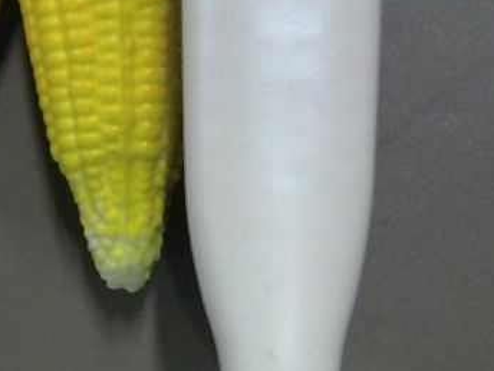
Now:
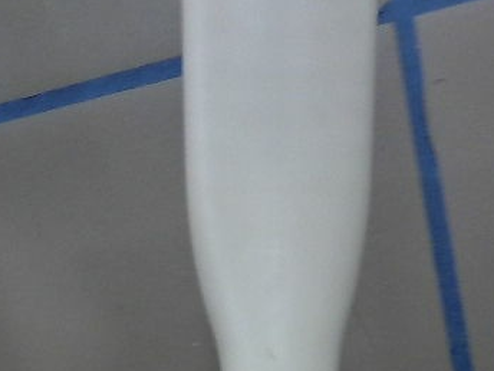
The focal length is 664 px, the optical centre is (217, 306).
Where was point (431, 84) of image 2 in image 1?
out of view
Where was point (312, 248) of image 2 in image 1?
moved
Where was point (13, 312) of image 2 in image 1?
out of view
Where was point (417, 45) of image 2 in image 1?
out of view
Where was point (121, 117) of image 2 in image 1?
out of view
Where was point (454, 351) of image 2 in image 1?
out of view
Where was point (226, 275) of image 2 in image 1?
moved
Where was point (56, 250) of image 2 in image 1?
out of view
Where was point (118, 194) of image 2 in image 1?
out of view
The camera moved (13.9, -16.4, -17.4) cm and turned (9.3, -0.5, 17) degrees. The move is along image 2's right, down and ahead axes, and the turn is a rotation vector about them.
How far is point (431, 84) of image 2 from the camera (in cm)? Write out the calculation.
In image 1: out of view, so can't triangulate
Estimated depth ≈ 32.2 cm
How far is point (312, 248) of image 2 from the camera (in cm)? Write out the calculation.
In image 1: it moved, so can't triangulate
Estimated depth ≈ 13.5 cm
